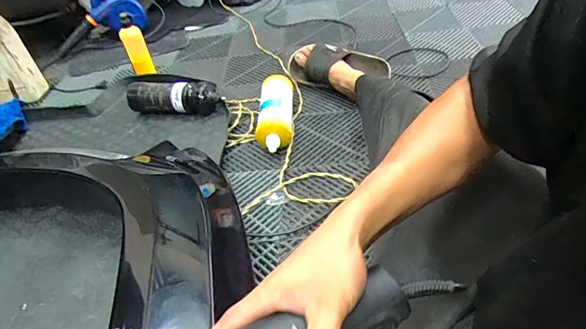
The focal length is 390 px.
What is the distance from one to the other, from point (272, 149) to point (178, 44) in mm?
706

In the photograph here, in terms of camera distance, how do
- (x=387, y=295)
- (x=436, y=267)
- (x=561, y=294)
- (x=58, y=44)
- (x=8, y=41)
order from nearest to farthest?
(x=561, y=294), (x=387, y=295), (x=436, y=267), (x=8, y=41), (x=58, y=44)

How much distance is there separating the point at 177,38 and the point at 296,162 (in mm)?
800

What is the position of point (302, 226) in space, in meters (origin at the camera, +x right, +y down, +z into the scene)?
(0.019, 0.117, 0.732)

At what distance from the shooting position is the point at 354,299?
0.291 m

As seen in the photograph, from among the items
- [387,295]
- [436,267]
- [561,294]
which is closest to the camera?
[561,294]

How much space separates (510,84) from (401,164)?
11.1 centimetres

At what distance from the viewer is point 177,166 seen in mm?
706

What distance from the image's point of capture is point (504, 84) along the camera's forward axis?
32.4 cm

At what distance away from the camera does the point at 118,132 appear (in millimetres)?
1044

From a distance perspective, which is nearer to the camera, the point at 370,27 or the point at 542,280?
the point at 542,280

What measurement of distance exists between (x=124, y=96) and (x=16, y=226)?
0.415 m

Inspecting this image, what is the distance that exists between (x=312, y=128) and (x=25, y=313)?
67.4cm

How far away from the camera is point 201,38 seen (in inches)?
53.64

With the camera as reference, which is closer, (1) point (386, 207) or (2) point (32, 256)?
(1) point (386, 207)

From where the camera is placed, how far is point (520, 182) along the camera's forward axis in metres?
0.435

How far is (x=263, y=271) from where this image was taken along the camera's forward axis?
68.1 centimetres

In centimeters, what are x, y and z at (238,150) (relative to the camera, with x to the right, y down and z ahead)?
(-12.9, -3.4, 92.1)

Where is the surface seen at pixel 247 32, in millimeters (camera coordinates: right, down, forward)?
(-158, -462, 1348)

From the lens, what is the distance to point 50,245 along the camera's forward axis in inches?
30.25

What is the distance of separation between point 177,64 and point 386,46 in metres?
0.679

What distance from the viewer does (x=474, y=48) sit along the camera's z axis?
1.135 m

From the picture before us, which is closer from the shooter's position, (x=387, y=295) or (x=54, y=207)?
(x=387, y=295)
